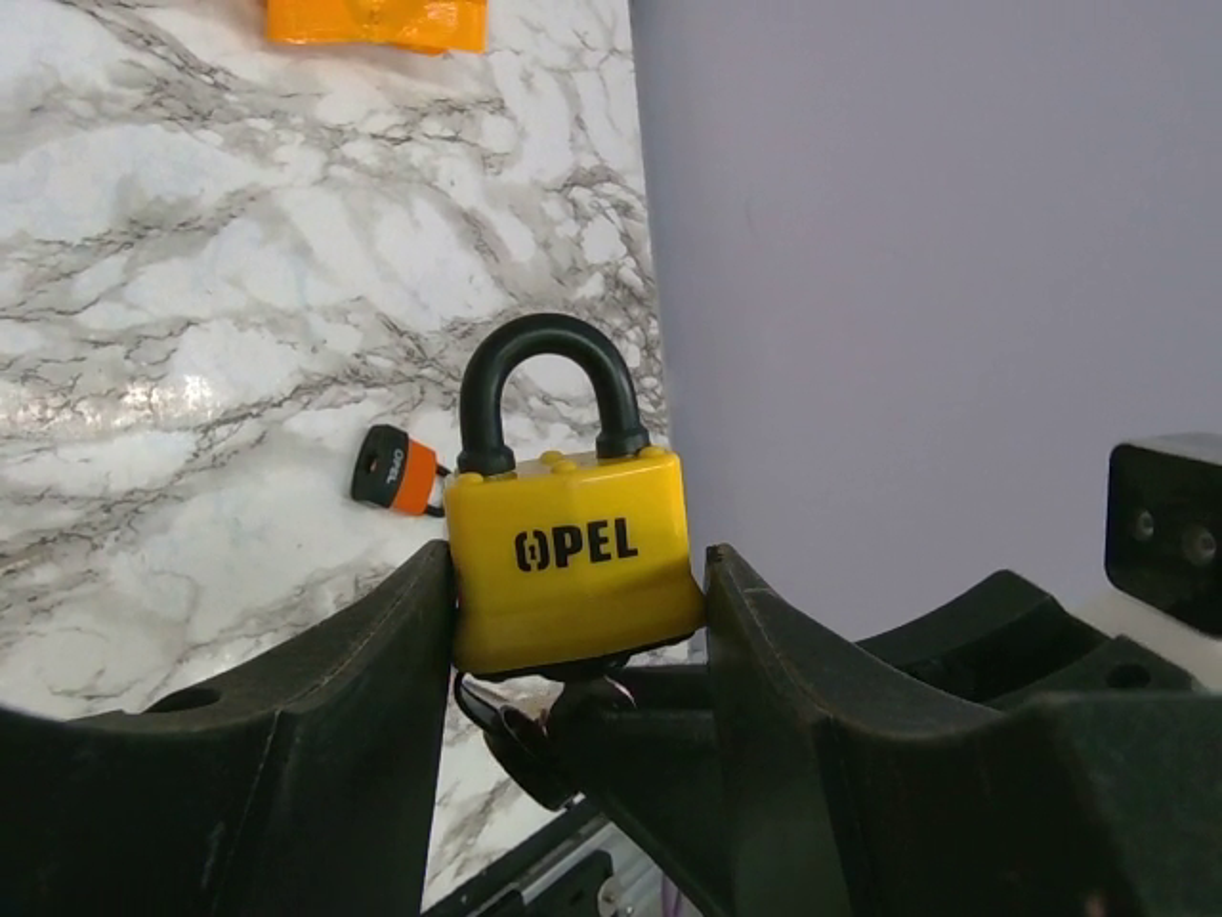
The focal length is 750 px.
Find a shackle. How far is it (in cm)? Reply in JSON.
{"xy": [548, 333], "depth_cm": 14.0}
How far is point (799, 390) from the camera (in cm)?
66.1
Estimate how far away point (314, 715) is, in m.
0.07
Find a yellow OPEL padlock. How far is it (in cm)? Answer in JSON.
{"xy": [566, 543], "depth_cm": 13.3}
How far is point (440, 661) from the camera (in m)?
0.12
